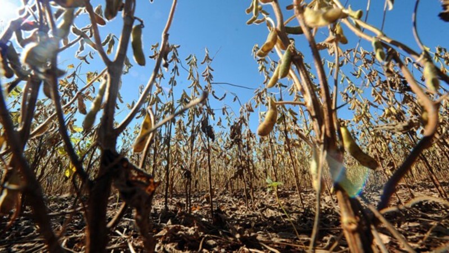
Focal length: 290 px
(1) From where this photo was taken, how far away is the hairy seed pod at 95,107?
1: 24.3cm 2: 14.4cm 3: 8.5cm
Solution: 1
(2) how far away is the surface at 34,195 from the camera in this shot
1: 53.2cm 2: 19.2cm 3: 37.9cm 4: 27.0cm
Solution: 2
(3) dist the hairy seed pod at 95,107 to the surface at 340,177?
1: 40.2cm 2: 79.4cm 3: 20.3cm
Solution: 3
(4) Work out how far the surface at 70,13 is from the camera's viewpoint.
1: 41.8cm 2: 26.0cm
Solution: 2
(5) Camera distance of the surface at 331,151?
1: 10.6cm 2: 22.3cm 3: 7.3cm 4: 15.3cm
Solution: 2
